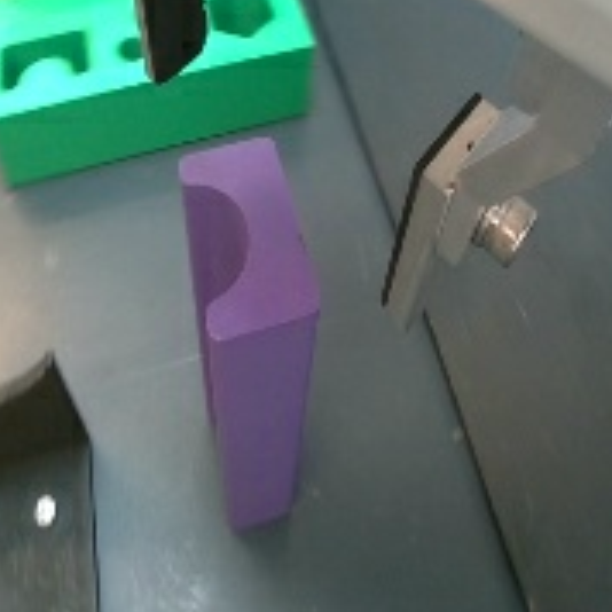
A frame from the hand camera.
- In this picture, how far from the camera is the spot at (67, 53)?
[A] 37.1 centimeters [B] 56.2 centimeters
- A
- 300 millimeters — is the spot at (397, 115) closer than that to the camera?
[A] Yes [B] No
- B
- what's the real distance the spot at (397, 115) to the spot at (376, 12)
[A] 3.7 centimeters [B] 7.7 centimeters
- B
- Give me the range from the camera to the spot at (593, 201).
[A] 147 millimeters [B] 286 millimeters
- B
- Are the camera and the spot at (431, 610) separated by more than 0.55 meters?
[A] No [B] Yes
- A
